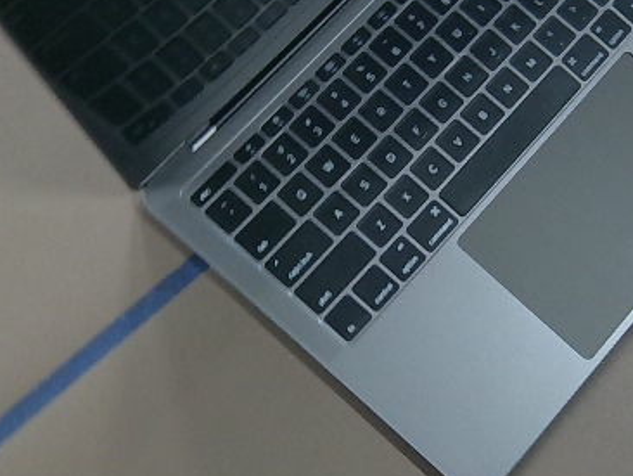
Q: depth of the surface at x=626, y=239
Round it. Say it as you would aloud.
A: Thirty-eight centimetres.
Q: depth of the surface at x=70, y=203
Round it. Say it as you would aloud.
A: Thirty-nine centimetres.
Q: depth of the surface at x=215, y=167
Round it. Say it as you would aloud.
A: Thirty-nine centimetres.
